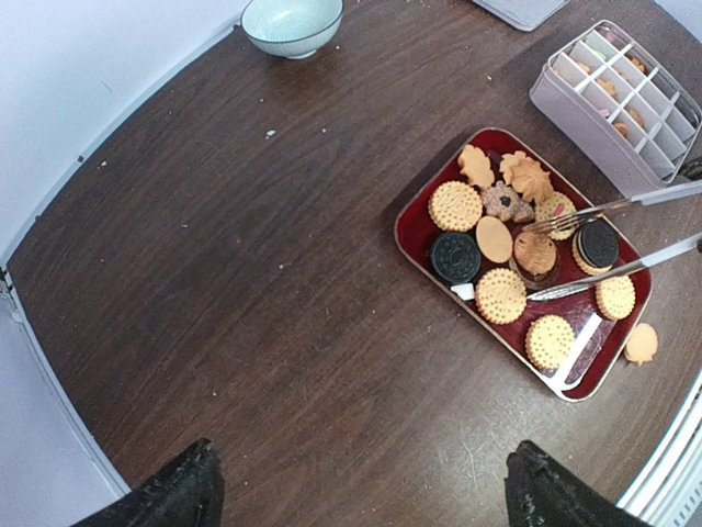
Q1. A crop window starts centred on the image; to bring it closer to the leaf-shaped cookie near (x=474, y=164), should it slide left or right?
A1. Right

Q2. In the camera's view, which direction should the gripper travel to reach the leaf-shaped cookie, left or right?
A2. Right

